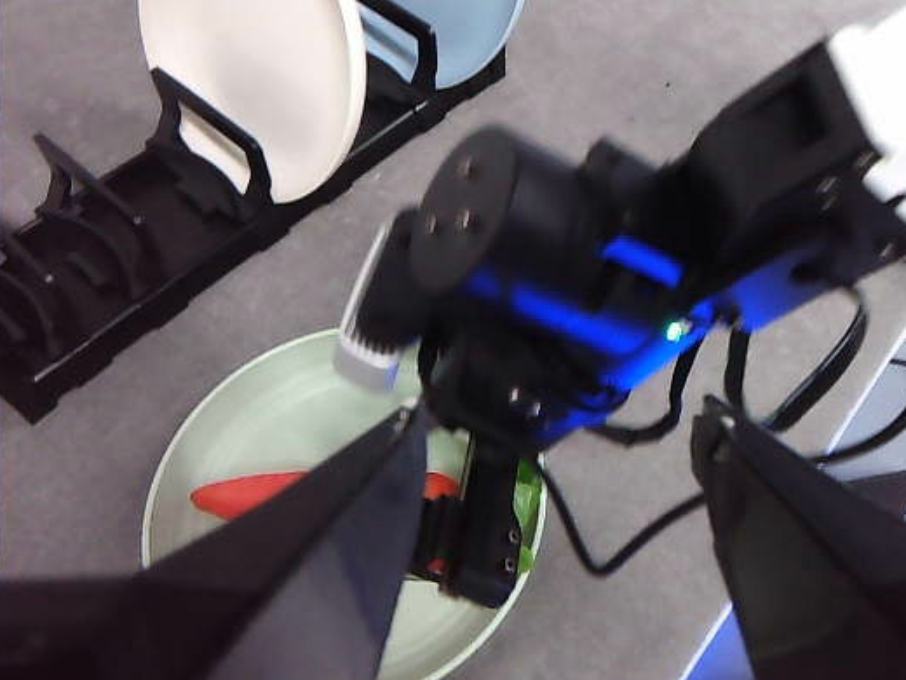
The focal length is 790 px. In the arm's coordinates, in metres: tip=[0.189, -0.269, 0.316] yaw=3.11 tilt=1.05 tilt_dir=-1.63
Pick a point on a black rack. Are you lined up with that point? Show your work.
Black rack: pixel (98, 318)
Spot straight below the gripper: below the picture
Error right in the picture ~ -0.266 m
Error up in the picture ~ 0.213 m
Picture right, in the arm's axes = (cos(yaw), sin(yaw)) = (cos(3.11), sin(3.11)) = (-1.000, 0.032)
Picture up, in the arm's axes = (-sin(yaw), cos(yaw)) = (-0.032, -1.000)
Move = error right * picture right + error up * picture up = -0.266 * (-1.000, 0.032) + 0.213 * (-0.032, -1.000) = (0.259, -0.222) m
Goal = tip + move = (0.189, -0.269) + (0.259, -0.222) = (0.448, -0.491) m
Distance to move = sqrt(0.259**2 + (-0.222)**2) = 0.341 m
Lined up (within 0.02 m)? 0.341 >= 0.02, so no
